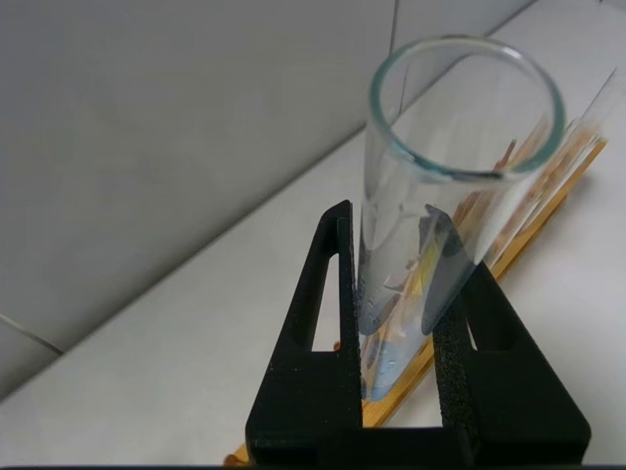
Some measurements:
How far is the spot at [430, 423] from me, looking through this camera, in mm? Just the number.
325

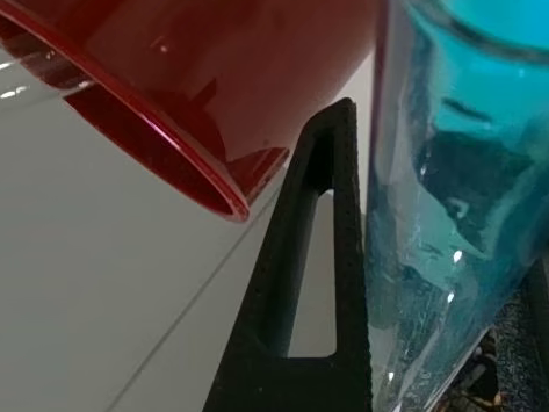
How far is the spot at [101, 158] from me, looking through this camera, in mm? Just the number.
457

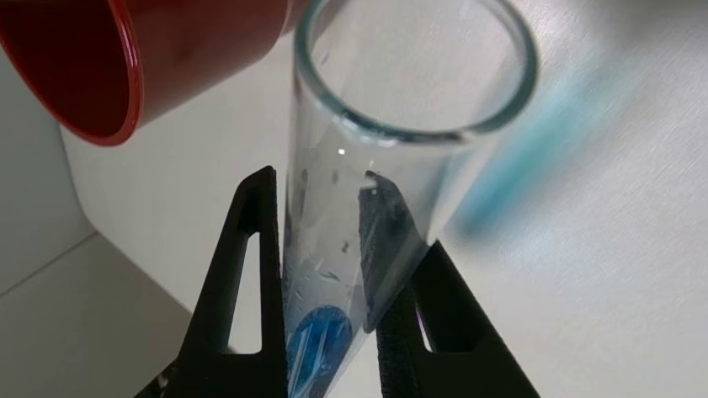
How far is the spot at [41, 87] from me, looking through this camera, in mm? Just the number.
173

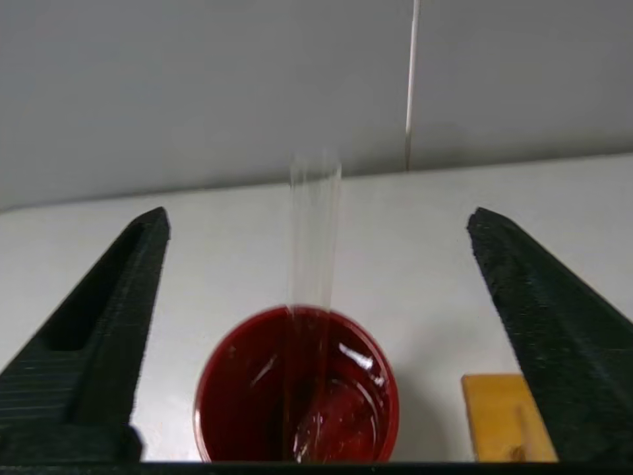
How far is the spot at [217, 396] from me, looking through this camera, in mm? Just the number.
188

